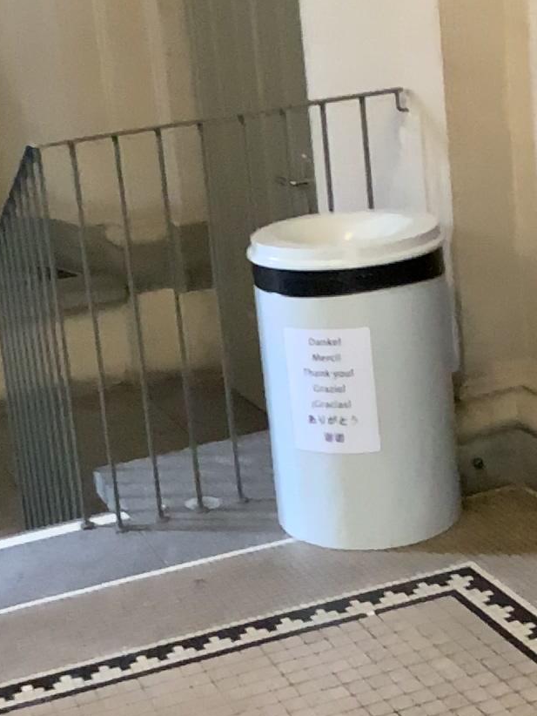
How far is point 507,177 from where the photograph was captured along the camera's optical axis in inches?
134

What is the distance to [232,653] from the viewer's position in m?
2.88

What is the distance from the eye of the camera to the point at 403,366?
3203mm

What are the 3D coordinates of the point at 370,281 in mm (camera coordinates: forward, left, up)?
(3101, -224, 170)

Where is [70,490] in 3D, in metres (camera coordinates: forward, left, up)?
(3.65, 0.52, -0.35)

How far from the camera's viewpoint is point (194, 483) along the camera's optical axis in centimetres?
370

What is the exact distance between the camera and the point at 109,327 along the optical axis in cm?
343

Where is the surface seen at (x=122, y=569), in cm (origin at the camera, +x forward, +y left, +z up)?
(334, 35, -50)

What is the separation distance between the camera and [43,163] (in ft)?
10.9

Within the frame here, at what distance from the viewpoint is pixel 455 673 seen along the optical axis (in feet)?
8.95

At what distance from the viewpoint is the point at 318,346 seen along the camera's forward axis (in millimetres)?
3089

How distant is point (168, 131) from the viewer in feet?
11.2
